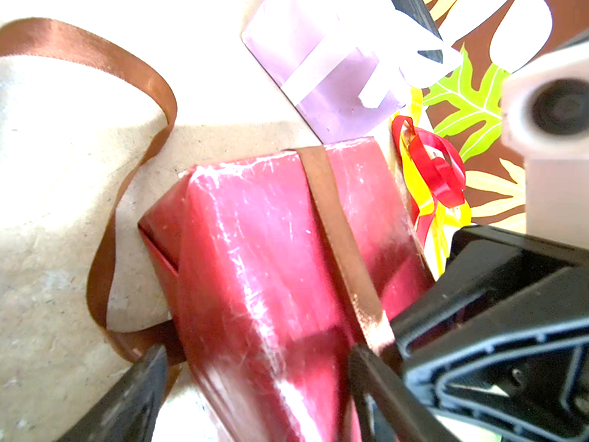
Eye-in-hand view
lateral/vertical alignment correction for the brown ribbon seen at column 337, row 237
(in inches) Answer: right by 1.2; up by 1.4
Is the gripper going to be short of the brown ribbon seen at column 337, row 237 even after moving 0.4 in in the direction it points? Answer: Yes
